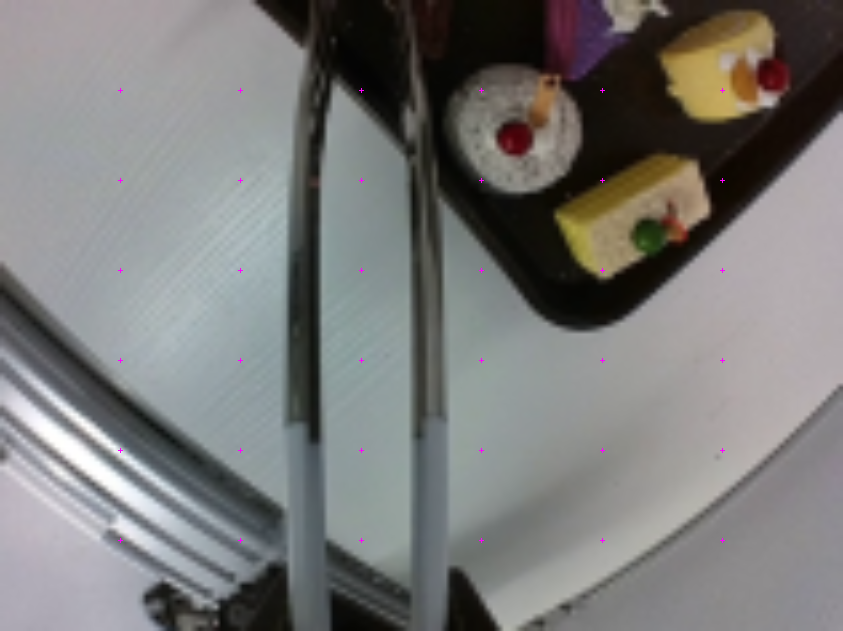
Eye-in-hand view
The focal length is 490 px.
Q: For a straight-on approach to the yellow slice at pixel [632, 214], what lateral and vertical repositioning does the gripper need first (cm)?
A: Right 10.6 cm and up 5.7 cm.
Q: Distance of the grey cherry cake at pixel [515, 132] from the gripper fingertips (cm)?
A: 15.1 cm.
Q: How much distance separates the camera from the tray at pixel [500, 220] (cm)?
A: 20.6 cm.
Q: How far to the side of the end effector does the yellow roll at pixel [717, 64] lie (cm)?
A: Right 13.9 cm.
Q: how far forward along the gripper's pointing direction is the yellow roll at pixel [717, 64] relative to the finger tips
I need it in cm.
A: 11.5 cm.
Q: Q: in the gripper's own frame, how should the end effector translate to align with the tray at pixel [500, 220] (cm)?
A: Right 5.7 cm and up 4.5 cm.
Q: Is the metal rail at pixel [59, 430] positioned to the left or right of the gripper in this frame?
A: Left.
